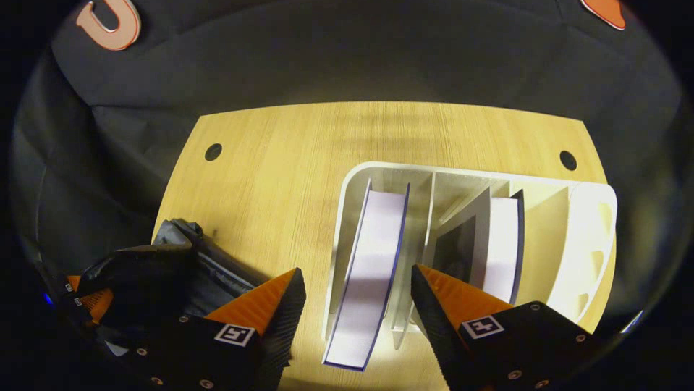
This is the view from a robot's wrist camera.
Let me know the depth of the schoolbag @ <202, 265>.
From where the picture was taken, the schoolbag @ <202, 265> is about 36.8 cm away.
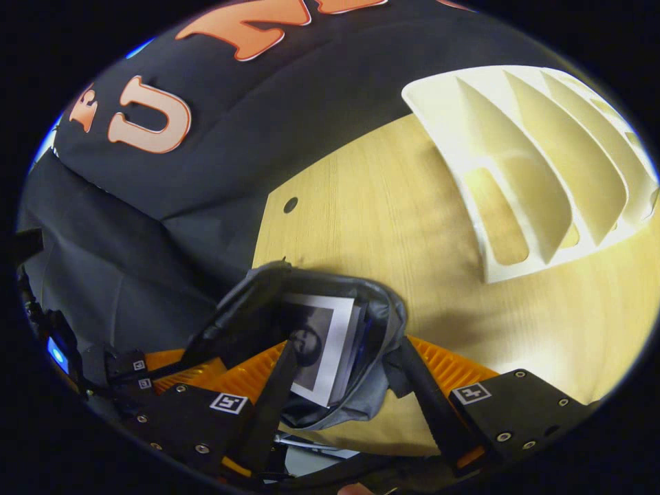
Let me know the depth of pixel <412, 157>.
From where the picture was taken, pixel <412, 157> is about 37.8 cm away.
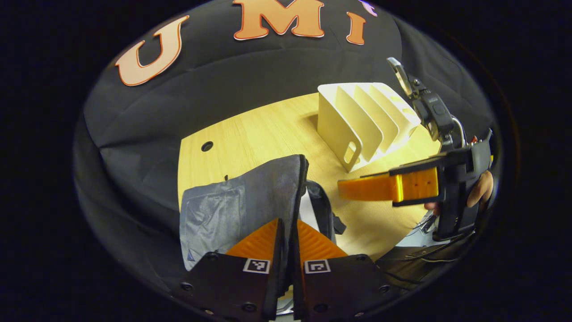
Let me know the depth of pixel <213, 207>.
From where the picture was taken, pixel <213, 207> is about 33.4 cm away.
